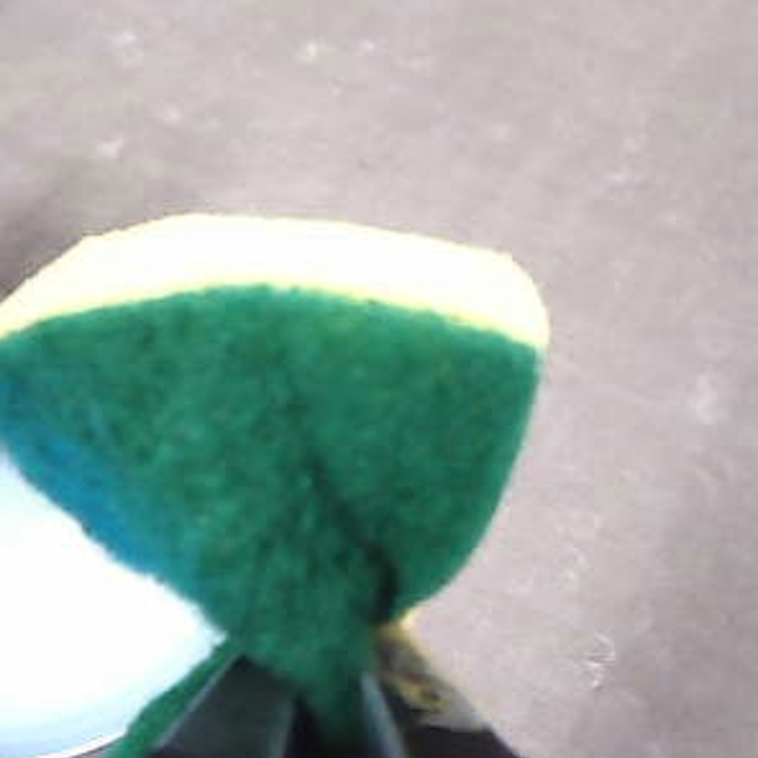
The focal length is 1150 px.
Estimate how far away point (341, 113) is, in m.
0.611
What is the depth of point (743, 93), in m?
0.621
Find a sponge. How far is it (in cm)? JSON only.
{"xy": [275, 411], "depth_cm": 11.1}
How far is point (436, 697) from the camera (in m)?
0.108
